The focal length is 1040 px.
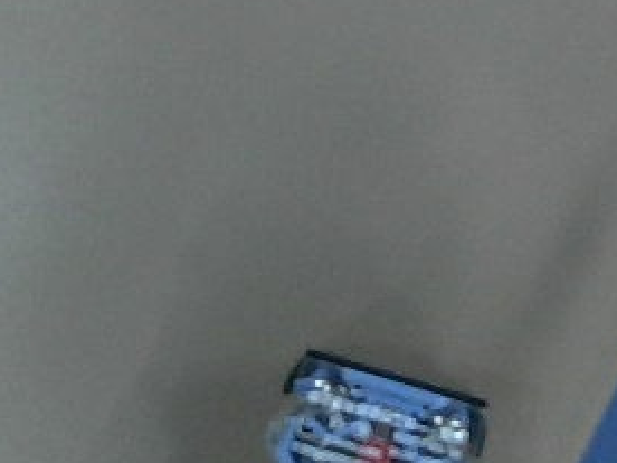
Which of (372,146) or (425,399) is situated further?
(372,146)

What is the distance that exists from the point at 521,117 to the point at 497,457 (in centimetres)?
6.8

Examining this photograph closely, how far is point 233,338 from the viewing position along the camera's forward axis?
0.688ft

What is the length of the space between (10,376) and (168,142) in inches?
2.26

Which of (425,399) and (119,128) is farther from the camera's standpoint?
(119,128)

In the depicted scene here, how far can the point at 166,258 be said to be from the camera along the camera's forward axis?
212 millimetres

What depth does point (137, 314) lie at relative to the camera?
0.212 metres

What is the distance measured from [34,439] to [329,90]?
0.303 ft

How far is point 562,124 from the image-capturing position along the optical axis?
206 millimetres

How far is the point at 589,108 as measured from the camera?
8.09 inches

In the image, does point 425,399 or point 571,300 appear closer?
point 425,399

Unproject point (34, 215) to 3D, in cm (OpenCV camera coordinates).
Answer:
(-5.6, -0.3, 21.4)

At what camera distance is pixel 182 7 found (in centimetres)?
21.4

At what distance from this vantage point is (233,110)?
0.212 meters

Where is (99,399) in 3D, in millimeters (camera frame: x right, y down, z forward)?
(-42, 34, 212)

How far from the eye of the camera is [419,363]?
8.13 inches

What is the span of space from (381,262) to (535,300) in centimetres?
3.2

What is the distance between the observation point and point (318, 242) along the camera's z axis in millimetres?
209

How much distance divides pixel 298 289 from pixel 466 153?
0.043 meters

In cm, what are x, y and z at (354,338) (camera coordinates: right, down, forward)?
(0.9, 2.1, 20.8)
